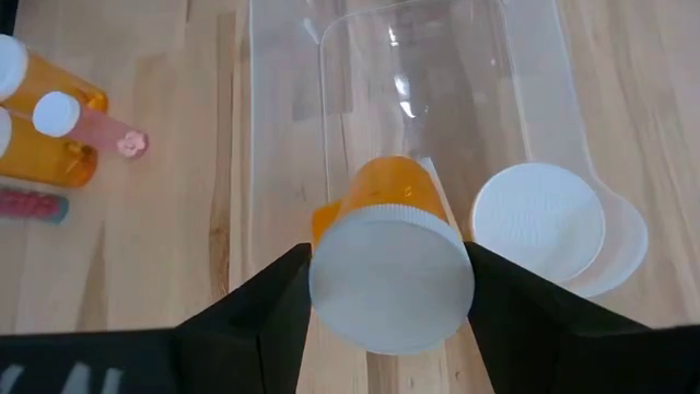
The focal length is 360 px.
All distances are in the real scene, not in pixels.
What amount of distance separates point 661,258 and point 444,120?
0.427ft

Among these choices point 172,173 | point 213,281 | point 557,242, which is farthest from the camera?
point 172,173

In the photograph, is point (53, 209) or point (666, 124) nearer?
point (666, 124)

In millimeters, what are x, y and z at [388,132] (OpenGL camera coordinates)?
(20, 39, -219)

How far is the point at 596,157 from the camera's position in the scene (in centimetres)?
18.9

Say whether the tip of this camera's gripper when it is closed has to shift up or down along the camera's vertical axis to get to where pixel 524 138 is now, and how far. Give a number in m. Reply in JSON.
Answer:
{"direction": "up", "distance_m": 0.051}

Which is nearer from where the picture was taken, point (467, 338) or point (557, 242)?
point (557, 242)

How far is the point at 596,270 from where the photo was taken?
17.9 cm

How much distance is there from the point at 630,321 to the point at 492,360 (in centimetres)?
3.3

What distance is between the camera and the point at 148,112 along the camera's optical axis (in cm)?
26.7

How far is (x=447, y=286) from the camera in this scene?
0.090m

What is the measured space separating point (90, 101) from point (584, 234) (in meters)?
0.325

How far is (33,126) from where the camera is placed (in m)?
0.227

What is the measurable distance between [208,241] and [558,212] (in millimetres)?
204

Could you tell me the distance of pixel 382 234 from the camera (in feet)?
0.287

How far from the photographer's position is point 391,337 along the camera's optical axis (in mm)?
95

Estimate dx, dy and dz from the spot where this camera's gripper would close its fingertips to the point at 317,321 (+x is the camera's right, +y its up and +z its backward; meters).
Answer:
(-0.034, -0.055, -0.099)

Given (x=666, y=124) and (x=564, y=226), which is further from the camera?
(x=666, y=124)

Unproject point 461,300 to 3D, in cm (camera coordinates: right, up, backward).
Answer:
(2.7, -2.7, -9.0)

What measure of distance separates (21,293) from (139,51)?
0.204 m

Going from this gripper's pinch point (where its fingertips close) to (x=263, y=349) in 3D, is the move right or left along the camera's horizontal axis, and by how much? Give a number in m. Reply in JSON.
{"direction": "left", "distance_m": 0.027}

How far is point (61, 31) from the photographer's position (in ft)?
1.005

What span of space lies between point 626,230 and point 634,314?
41 millimetres

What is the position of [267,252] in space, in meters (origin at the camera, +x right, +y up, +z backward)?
(-0.056, -0.035, -0.223)

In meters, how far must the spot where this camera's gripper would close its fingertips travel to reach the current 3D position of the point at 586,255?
0.068

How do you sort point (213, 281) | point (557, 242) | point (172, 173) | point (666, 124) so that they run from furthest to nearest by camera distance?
point (172, 173)
point (213, 281)
point (666, 124)
point (557, 242)

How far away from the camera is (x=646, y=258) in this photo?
0.175m
